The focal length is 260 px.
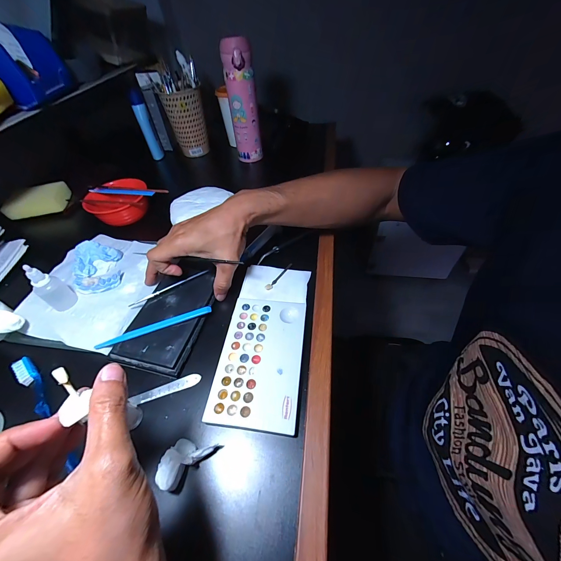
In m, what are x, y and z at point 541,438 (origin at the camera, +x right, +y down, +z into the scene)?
(0.214, 0.130, 0.220)

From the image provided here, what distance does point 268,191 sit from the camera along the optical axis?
342mm

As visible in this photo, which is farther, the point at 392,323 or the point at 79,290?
the point at 392,323

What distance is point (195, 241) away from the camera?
32.2cm

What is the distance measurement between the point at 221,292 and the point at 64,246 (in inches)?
17.58

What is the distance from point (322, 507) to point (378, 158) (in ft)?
3.87

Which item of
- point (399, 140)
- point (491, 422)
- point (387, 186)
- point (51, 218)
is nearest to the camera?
point (491, 422)

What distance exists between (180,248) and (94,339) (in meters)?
0.16

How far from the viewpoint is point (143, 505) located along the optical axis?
0.475ft

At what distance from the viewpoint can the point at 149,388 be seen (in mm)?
295

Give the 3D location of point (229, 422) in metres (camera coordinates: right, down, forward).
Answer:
(-0.051, 0.140, 0.260)

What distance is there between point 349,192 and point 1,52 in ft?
1.69

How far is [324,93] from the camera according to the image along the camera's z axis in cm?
84.9

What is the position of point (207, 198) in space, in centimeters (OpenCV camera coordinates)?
(-13.0, -14.6, 46.5)

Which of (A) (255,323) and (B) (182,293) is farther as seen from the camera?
(B) (182,293)

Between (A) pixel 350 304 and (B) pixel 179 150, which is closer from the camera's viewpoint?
(B) pixel 179 150

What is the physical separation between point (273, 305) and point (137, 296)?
19.6 cm

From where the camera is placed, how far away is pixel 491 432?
10.63 inches

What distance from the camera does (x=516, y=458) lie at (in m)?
0.23

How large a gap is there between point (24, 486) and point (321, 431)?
22.0cm

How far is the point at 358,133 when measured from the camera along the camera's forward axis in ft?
3.27

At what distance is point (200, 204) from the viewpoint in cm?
45.8

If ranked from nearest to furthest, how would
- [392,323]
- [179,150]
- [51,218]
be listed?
[51,218] → [179,150] → [392,323]
